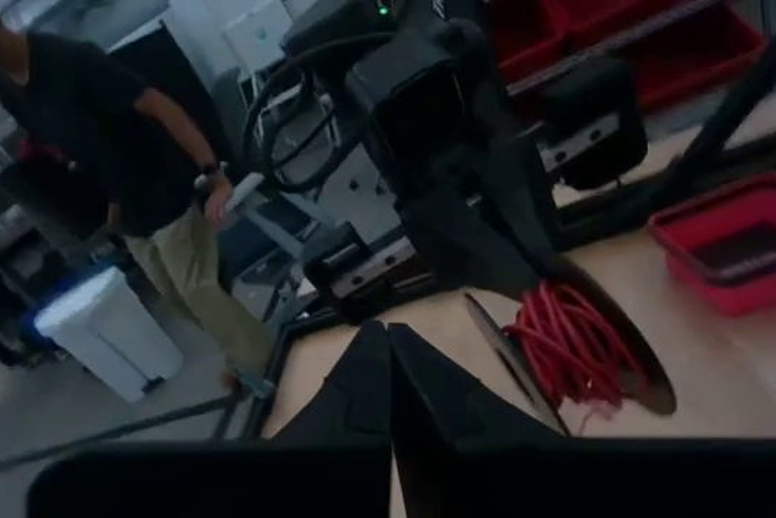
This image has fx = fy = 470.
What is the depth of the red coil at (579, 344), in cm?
14.6
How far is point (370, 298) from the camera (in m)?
0.264
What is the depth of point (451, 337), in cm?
53.2
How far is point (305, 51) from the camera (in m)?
0.263
